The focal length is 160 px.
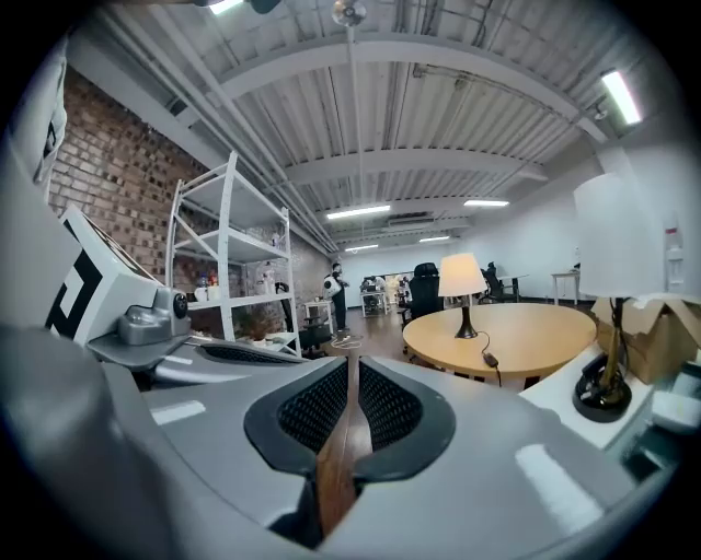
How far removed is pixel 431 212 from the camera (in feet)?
15.209

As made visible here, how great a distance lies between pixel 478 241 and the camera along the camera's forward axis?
15.900 feet

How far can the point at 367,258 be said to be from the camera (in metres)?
5.332

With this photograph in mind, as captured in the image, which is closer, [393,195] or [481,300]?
[393,195]

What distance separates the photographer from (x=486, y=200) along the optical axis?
2.769 metres

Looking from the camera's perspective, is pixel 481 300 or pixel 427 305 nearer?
pixel 427 305

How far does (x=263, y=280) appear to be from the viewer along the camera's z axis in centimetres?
137.3

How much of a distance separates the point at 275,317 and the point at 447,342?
2.374 m

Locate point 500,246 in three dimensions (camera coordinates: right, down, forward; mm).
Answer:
(4398, -815, 3958)

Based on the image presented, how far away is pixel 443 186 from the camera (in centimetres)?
330.6

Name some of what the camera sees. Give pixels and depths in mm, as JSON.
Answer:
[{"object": "lamp", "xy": [461, 278], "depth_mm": 595}]

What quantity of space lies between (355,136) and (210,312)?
2690 millimetres

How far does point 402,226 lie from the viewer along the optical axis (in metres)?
4.760

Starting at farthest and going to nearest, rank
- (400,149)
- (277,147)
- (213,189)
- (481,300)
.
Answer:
(481,300) > (400,149) > (277,147) > (213,189)

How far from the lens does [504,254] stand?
383.6 centimetres

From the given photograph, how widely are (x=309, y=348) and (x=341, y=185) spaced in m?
2.936

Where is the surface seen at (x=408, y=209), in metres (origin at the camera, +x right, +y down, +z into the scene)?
(1.373, -1.616, 3.875)

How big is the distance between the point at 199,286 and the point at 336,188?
2931mm
